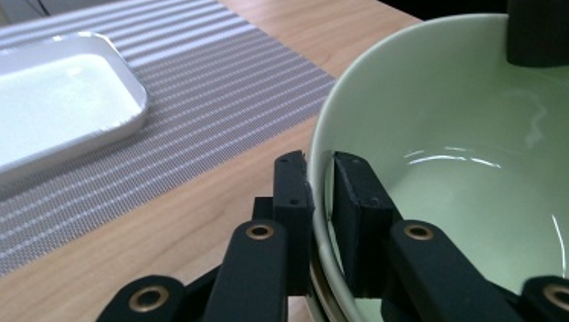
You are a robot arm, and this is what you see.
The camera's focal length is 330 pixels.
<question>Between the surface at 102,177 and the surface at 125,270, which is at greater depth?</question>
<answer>surface at 102,177</answer>
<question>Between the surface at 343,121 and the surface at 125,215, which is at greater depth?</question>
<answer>surface at 125,215</answer>
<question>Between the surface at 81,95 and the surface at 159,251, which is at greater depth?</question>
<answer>surface at 81,95</answer>
